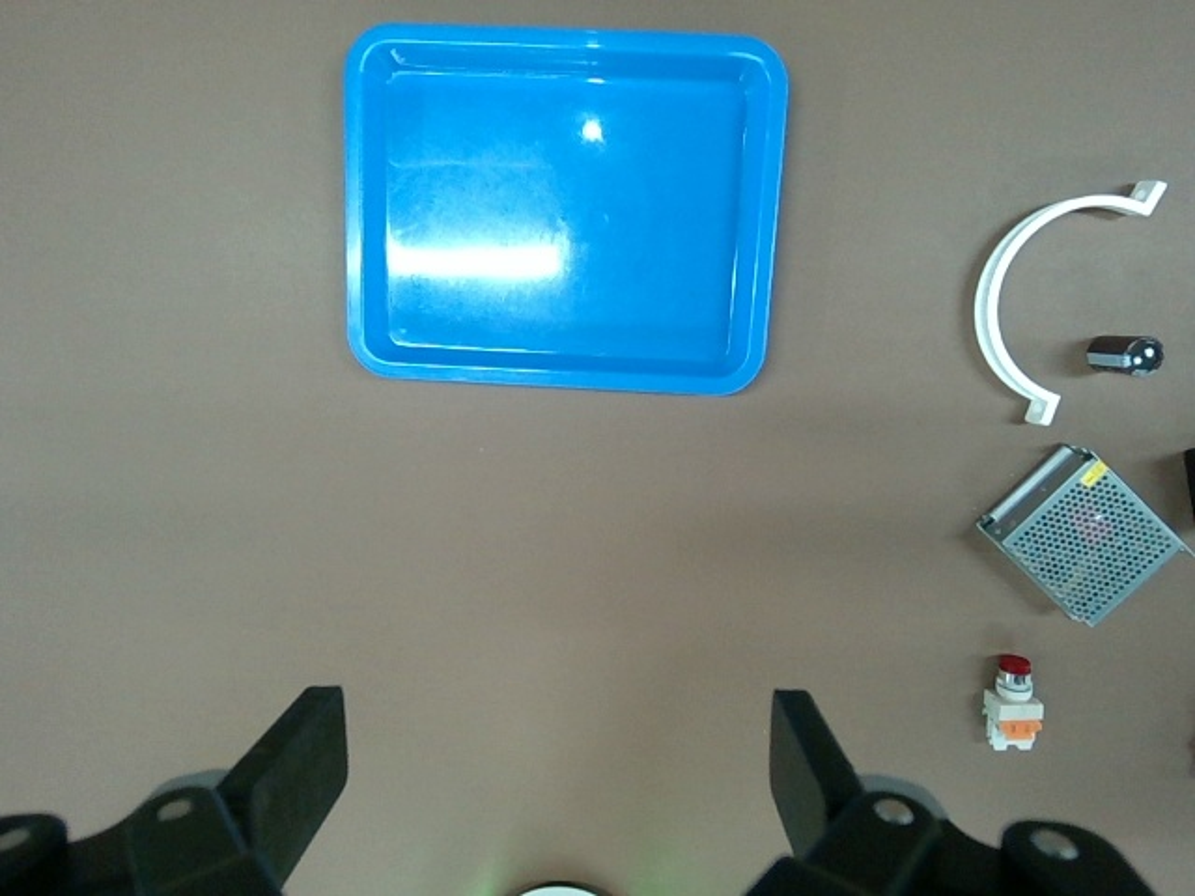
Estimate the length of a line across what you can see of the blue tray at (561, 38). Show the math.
Physical span ≈ 33.5 cm
Edges: (345, 201), (778, 217)
Span in the image = √((778 - 345)² + (217 - 201)²) = 433 px
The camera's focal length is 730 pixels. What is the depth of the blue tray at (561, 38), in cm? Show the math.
Distance = focal length · physical span / span in the image = 730 · 33.5 / 433 = 56.5 cm
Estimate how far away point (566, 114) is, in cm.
56.7
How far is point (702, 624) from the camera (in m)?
0.642
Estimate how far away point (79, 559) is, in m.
0.650
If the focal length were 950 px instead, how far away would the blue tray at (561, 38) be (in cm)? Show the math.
Distance = focal length · physical span / span in the image = 950 · 33.5 / 433 = 73.5 cm
